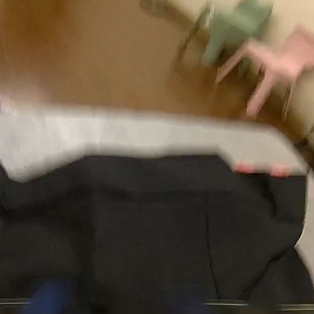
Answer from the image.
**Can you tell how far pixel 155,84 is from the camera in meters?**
1.60

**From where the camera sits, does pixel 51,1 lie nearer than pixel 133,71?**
Nope.

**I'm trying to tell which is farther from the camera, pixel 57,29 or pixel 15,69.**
pixel 57,29

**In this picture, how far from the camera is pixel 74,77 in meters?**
1.38

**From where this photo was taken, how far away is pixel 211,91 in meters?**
1.80

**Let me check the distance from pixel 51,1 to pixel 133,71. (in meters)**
0.85

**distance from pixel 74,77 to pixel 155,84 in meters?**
0.40

